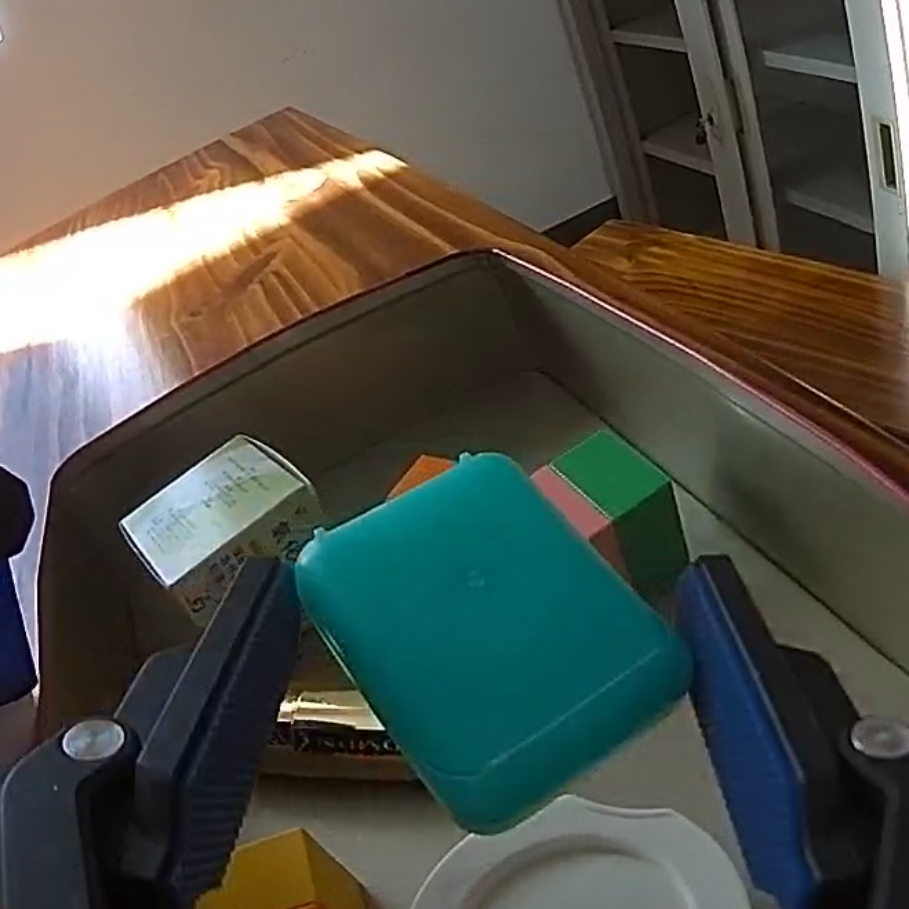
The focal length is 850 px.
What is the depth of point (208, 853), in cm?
7.2
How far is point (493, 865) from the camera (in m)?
0.142
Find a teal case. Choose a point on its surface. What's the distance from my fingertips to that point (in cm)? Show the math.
Where the fingertips would meet: pixel (493, 592), depth ~ 12.9 cm
Teal case: pixel (482, 625), depth ~ 10.7 cm
Ahead = object depth - fingertip depth = 10.7 - 12.9 = -2.2 cm
Right of the fingertips ~ -0.2 cm
Down from the fingertips ~ -0.2 cm
Total distance = sqrt(ahead**2 + right**2 + down**2) = sqrt((-2.2)**2 + (-0.2)**2 + (-0.2)**2) = 2.2 cm
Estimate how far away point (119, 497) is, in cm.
26.8
